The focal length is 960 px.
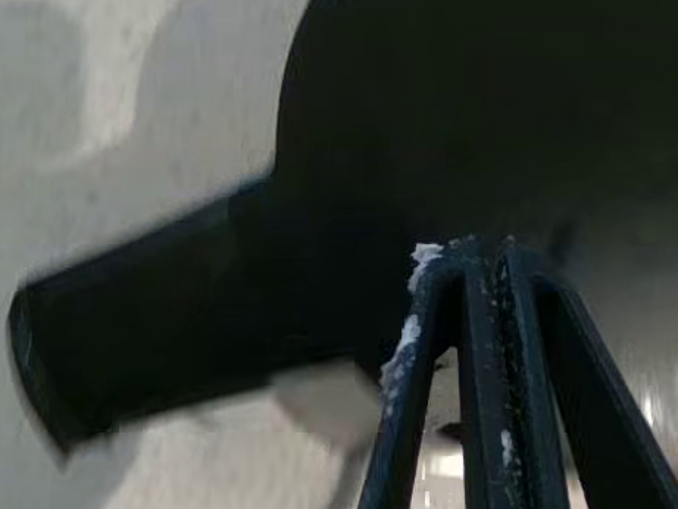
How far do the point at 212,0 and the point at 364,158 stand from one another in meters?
0.227

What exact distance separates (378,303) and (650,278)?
0.048m

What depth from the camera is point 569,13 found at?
0.562ft

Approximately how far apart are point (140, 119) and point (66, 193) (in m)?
0.039

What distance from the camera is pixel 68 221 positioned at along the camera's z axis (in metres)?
0.356

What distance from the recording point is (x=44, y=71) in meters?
0.365

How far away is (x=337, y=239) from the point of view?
0.170m

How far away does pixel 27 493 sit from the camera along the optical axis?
1.116 feet

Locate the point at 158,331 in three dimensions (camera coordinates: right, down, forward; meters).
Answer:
(-0.032, 0.014, 0.172)

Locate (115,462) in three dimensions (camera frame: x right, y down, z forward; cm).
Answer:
(-8.1, 7.6, 34.5)

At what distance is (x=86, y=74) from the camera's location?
0.367 meters

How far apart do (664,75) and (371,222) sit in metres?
0.059

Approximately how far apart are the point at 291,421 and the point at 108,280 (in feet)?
0.617

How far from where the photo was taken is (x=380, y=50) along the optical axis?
175 mm

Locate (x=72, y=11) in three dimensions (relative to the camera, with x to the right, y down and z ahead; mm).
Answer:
(-100, -92, 370)

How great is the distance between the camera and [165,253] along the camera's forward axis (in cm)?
17.6

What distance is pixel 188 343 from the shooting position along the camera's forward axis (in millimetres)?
172

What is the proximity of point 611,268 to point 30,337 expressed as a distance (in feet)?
0.348
